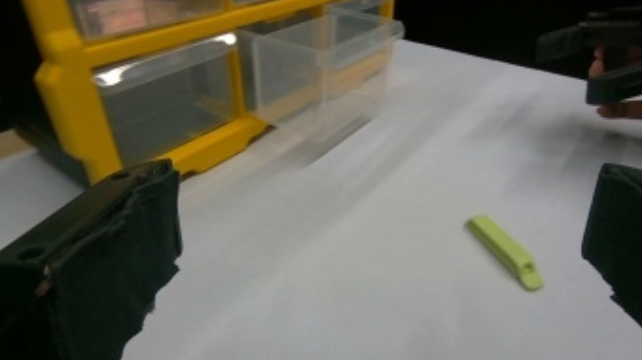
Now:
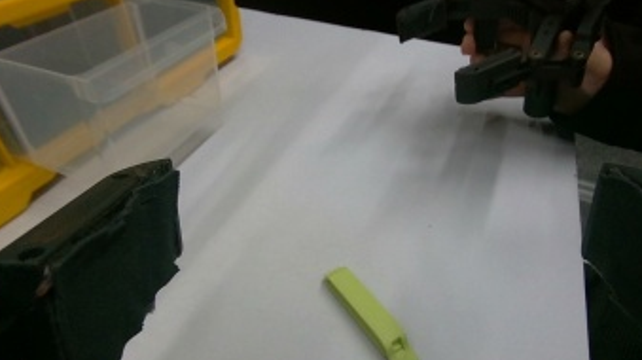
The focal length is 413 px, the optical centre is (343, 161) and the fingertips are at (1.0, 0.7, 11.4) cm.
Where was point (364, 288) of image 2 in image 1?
[501, 228]
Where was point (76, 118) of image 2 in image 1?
[305, 82]
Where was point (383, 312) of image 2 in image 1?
[516, 245]
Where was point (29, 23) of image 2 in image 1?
[272, 22]
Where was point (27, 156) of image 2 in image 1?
[255, 110]
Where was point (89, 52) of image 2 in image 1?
[312, 41]
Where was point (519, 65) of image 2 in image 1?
out of view
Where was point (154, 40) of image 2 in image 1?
[361, 36]
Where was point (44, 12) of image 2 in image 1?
[282, 15]
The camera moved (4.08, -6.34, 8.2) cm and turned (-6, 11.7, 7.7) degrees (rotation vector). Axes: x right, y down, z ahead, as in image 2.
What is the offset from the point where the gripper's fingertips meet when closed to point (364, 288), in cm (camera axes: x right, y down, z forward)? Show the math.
In image 1: (501, 228)
Lens distortion: small
Corrected for the turn = (501, 228) rotated by (6, -11.7, -7.7) degrees = (414, 167)
Parallax in y = 167 - 288 = -121 px
Pixels from centre = 167 - 161 = 6 px
Depth = (focal length * move down - pixels from centre * move ahead) / parallax = (413 * (-6.34) - 6 * 8.2) / (-121) = (-2618.42 - 49.2) / (-121) = -2667.62 / (-121) = 22.0 cm
Right of the camera = (x - centre x) * depth / focal length = (364 - 343) * 22.0 / 413 = 1.1 cm
Down from the camera = (y - centre y) * depth / focal length = (288 - 161) * 22.0 / 413 = 6.8 cm
Offset = (right, down, depth) - fingertips = (1.1, 6.8, 22.0) - (1.0, 0.7, 11.4) = (0.1, 6.1, 10.6) cm
Between the fingers? no
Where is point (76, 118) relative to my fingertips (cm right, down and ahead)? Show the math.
In image 1: (305, 82)
Lens distortion: small
Corrected for the turn = (305, 82) rotated by (6, -11.7, -7.7) degrees = (201, 44)
Parallax in x = 201 - 76 = 125 px
Pixels from centre = 201 - 343 = -142 px
Depth = (focal length * move right - pixels from centre * move ahead) / parallax = (413 * 4.08 - (-142) * 8.2) / 125 = (1685.04 - (-1164.4)) / 125 = 2849.44 / 125 = 22.8 cm
Right of the camera: about -14.9 cm
Down from the camera: about -2.4 cm
Offset = (right, down, depth) - fingertips = (-14.9, -2.4, 22.8) - (1.0, 0.7, 11.4) = (-15.9, -3.1, 11.4) cm
Between the fingers? no
